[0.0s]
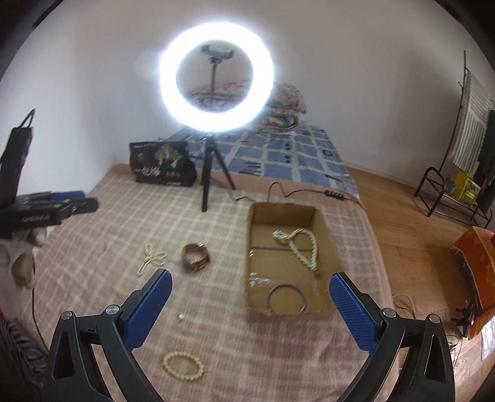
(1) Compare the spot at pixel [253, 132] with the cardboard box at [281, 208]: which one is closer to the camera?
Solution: the cardboard box at [281, 208]
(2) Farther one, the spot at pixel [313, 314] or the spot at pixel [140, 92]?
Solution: the spot at pixel [140, 92]
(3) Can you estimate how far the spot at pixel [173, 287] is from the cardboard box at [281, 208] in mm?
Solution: 301 mm
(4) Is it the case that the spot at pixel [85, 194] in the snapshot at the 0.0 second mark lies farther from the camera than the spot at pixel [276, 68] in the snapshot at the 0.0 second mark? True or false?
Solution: false
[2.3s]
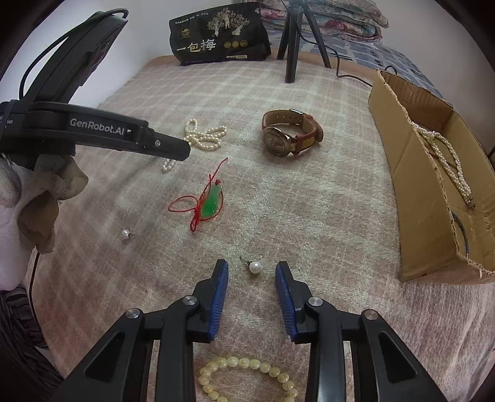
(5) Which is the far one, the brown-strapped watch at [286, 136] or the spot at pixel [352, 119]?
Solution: the spot at pixel [352, 119]
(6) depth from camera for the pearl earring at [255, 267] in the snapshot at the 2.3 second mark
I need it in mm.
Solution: 126 mm
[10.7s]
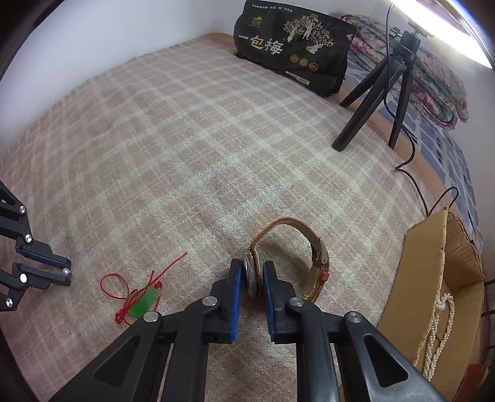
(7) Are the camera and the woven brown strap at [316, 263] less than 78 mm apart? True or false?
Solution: false
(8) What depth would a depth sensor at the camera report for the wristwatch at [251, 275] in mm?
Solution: 109 mm
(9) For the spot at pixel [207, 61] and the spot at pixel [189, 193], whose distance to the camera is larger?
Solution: the spot at pixel [207, 61]
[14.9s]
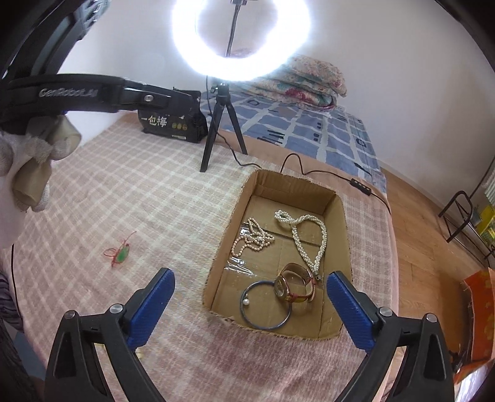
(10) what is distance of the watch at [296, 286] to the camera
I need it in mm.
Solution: 263 mm
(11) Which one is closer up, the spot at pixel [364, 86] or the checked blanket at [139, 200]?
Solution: the checked blanket at [139, 200]
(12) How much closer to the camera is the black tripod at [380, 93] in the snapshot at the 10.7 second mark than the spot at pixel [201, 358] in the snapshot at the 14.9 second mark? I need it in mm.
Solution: 35 mm
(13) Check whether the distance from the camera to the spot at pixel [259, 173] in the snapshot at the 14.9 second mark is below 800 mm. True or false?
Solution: true
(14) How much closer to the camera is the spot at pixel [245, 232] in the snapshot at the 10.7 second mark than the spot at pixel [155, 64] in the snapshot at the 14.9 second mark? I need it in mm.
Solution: 409 mm
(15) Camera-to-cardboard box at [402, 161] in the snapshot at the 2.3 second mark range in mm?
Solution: 120 mm
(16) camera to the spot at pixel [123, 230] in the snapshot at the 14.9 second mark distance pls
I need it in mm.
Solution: 286 mm
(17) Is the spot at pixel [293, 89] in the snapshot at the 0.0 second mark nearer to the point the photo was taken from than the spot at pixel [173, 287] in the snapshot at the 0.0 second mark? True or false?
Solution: false
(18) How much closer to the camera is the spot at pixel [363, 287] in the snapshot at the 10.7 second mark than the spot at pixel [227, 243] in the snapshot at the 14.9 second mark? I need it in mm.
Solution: 125 mm
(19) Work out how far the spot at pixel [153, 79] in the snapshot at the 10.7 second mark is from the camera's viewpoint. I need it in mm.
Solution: 230 mm
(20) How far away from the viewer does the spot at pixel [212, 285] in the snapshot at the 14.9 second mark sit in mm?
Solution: 216 mm
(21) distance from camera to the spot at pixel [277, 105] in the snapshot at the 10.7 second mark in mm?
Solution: 223 mm
